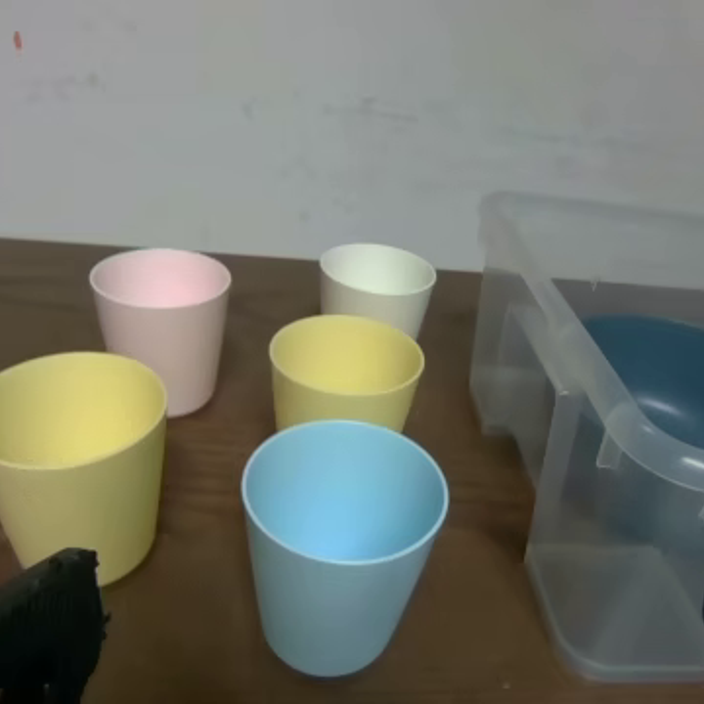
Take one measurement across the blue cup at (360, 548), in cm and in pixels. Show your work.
True size ≈ 6.1 cm
Endpoints: (251, 548), (429, 548)
Size in pixels = 429 - 251 = 178 px
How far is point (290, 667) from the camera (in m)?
0.259
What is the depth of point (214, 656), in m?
0.258
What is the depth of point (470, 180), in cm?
58.6
